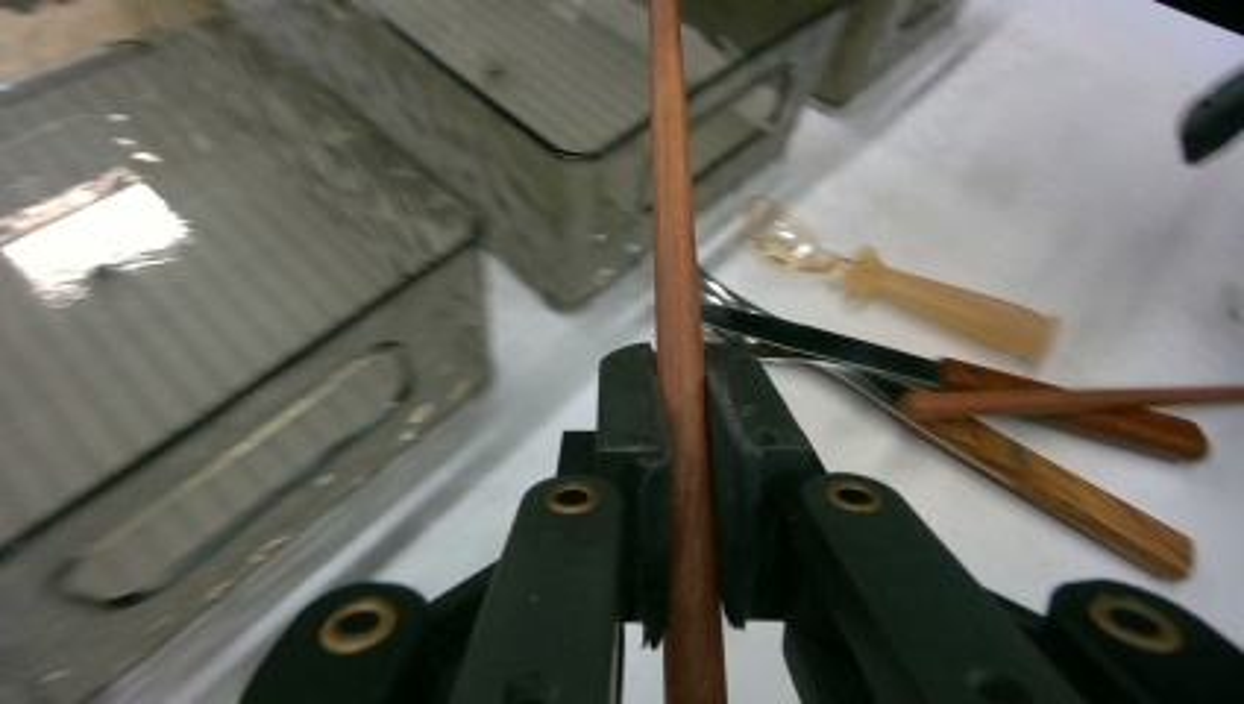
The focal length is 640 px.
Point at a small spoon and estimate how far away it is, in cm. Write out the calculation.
Pixel: (990, 321)
Edges: (746, 221), (1046, 347)
Size in pixels = sqrt((1046 - 746)^2 + (347 - 221)^2) = 325 px
Physical size: about 12.7 cm
Depth = focal length * physical size / size in pixels = 640 * 12.7 / 325 = 25.0 cm
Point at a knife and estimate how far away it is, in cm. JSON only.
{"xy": [1145, 432], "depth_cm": 22.7}
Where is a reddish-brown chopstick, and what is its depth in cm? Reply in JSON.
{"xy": [693, 632], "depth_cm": 8.0}
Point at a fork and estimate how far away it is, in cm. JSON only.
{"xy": [1048, 485], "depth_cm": 21.2}
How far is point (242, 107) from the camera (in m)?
0.25
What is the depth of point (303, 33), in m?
0.26
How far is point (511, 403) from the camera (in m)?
0.22
